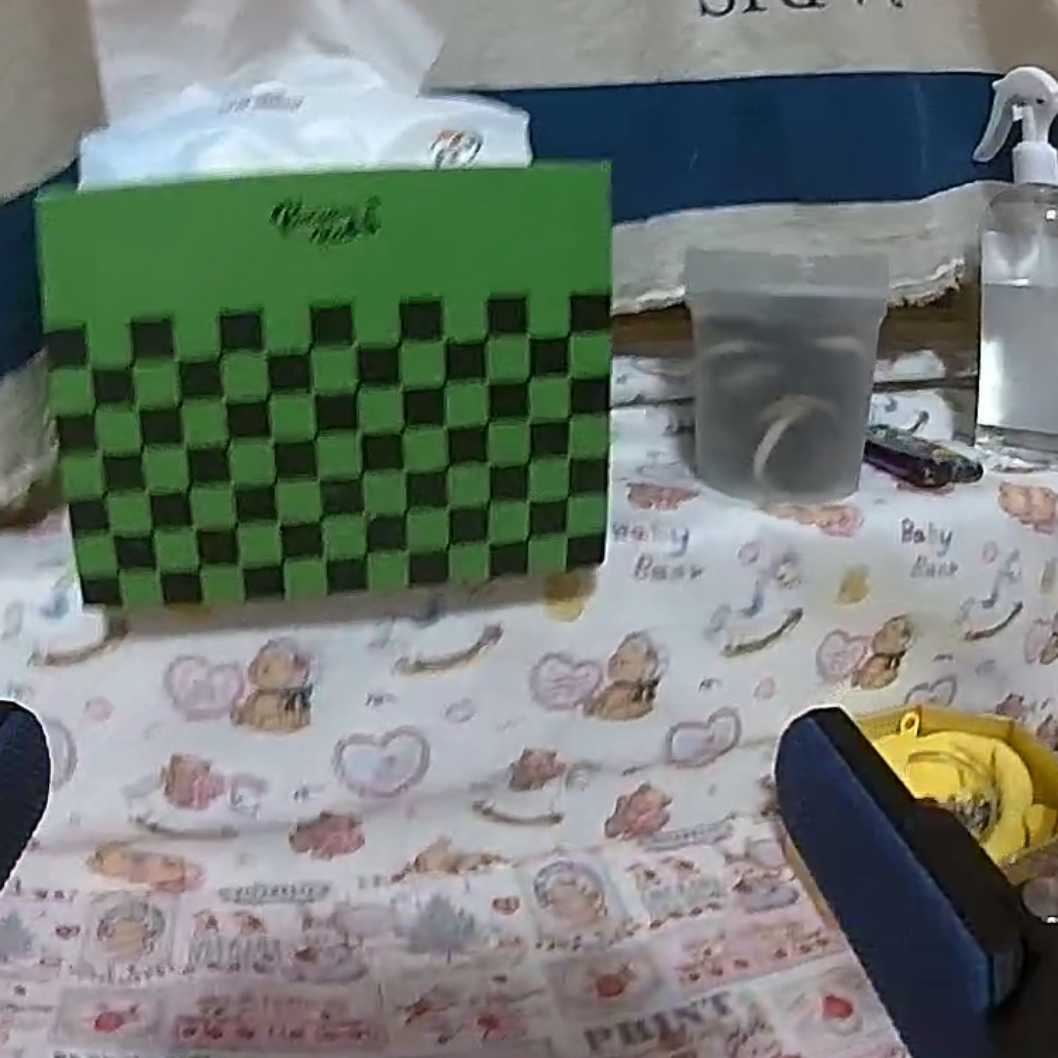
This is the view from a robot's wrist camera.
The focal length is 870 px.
Q1. Which of the image's two halves, right or left, should you print if you want the spray bottle near (x=1031, y=306) out of the print?
A1. left

Q2. In a horizontally flipped print of this photo, which half, right or left, should you tell a friend to check for the part of the green checkered tissue box near (x=326, y=393)?
A2. right

